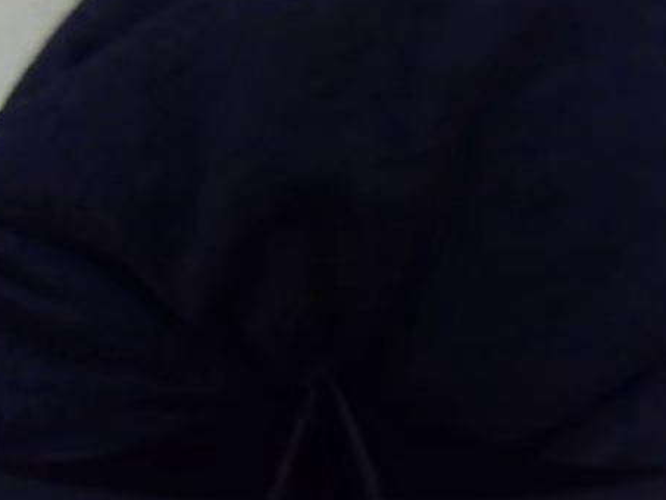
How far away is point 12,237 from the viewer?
0.318 feet

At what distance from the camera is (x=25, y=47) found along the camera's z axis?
11.3cm

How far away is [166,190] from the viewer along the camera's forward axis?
97mm

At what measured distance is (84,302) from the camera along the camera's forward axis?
0.098 meters

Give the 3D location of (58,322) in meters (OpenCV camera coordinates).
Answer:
(-0.059, 0.015, 0.097)

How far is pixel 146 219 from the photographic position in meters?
0.097

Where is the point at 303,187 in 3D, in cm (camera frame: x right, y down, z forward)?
(-0.6, -1.2, 9.6)

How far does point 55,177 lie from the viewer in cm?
9.6

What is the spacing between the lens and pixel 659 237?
10.2 cm

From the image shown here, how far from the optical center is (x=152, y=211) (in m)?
0.097

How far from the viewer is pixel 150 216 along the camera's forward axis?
97mm
